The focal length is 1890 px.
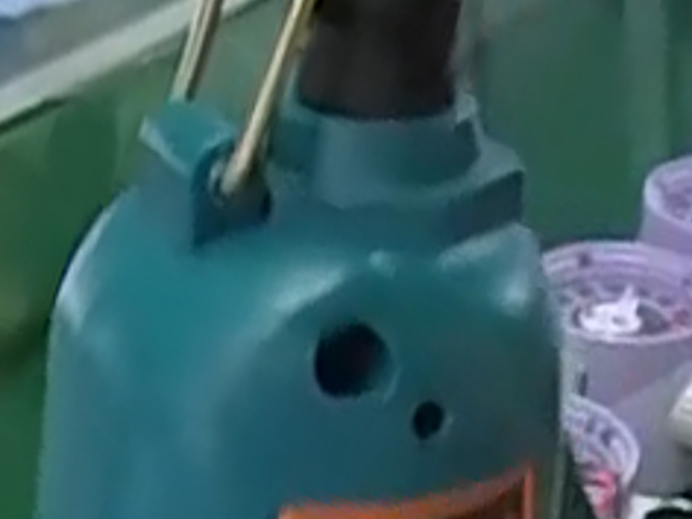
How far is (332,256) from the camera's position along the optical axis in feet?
0.412

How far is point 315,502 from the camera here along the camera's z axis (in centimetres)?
12.4

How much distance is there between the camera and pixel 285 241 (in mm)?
126

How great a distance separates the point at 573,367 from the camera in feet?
1.823

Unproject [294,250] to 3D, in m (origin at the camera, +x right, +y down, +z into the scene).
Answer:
(-0.003, -0.001, 0.126)

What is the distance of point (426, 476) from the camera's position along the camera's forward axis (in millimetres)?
125

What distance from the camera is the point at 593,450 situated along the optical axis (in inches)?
20.06

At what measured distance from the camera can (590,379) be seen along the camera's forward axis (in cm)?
55.1

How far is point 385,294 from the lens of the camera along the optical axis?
123mm

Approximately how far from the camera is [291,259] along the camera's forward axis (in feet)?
0.413

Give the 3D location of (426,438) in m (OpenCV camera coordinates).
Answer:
(0.005, 0.012, 0.124)
